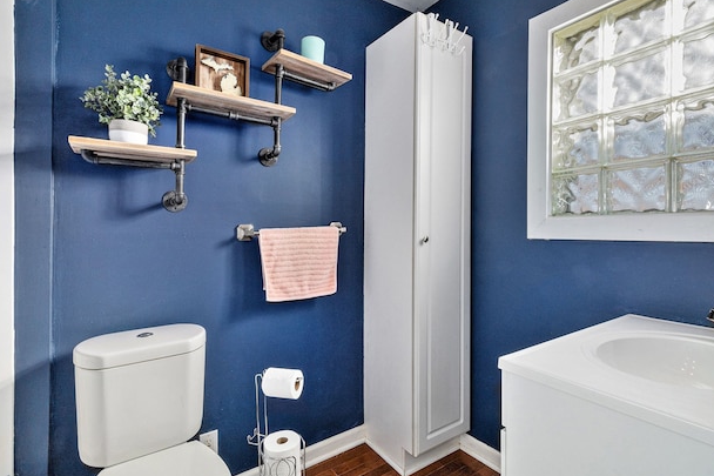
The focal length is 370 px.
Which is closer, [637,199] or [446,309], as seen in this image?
[637,199]

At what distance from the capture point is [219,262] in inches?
59.6

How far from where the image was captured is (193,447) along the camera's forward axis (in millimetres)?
1210

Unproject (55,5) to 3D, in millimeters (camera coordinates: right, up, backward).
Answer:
(-987, 761, -1201)

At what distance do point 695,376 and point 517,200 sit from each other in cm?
85

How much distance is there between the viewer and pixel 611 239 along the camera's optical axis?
1.32 m

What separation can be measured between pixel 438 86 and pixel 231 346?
1.44 metres

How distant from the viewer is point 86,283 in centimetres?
126

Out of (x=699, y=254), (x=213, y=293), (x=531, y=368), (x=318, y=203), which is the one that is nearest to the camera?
(x=531, y=368)

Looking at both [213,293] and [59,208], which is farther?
[213,293]

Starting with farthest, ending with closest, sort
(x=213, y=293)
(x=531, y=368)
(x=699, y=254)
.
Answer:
(x=213, y=293) → (x=699, y=254) → (x=531, y=368)

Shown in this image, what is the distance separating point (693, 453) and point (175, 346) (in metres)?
1.29

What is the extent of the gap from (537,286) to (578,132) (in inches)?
25.0

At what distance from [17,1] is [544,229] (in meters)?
1.99

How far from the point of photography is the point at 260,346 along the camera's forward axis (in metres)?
1.62

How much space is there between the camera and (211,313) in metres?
1.50

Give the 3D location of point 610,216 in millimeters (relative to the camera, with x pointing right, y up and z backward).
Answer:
(906, 76, -1335)

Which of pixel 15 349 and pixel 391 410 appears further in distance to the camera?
pixel 391 410

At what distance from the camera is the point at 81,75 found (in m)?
1.25

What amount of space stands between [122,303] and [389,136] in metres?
1.29

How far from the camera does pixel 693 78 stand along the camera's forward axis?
1.15 metres

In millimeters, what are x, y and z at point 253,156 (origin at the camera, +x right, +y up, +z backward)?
(-446, 348, -1584)

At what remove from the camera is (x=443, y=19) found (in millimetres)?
1956
